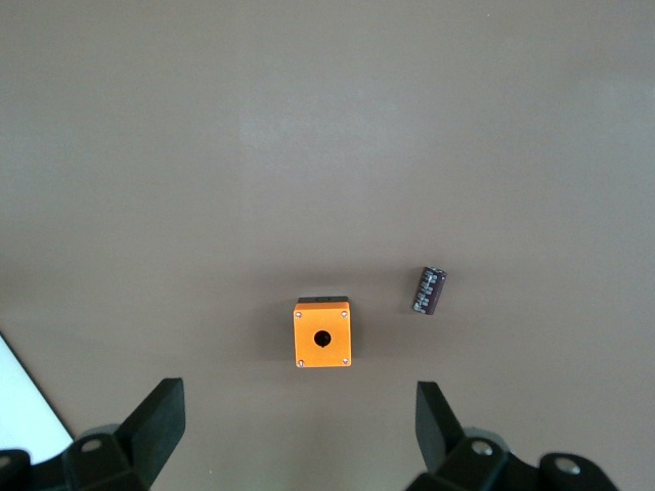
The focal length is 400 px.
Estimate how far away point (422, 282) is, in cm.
54.8
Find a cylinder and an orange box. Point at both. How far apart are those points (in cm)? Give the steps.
Cylinder: pixel (429, 291), depth ≈ 53.8 cm
Orange box: pixel (321, 332), depth ≈ 51.9 cm
Difference across the image ≈ 15.5 cm
Depth difference = 53.8 - 51.9 = 1.9 cm
Straight-line distance = √(difference across the image² + depth difference²) = √(15.5² + 1.9²) = 15.6 cm
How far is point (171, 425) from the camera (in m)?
0.140
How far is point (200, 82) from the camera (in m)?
0.523
